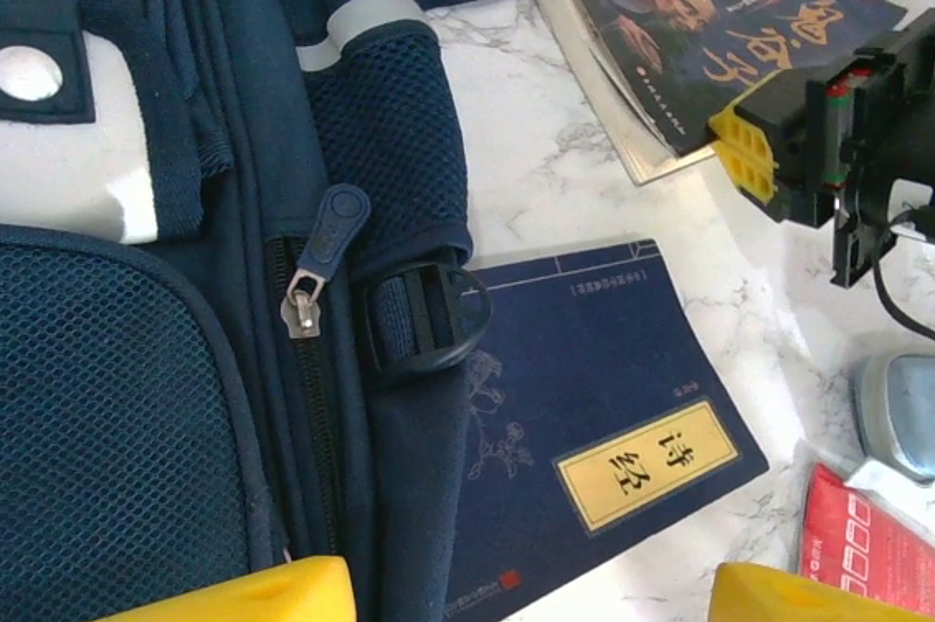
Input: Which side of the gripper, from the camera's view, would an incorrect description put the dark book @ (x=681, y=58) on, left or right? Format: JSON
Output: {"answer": "left"}
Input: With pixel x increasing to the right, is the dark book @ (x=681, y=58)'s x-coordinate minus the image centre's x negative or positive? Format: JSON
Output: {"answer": "positive"}
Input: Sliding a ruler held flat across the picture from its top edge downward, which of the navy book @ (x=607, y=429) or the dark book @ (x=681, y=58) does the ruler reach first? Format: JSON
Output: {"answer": "the dark book"}
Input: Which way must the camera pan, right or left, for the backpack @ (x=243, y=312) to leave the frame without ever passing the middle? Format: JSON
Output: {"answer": "right"}
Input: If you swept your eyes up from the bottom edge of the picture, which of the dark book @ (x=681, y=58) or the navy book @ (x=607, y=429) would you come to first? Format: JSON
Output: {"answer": "the navy book"}
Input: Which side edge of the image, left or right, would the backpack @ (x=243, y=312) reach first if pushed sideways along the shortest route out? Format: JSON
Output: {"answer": "left"}
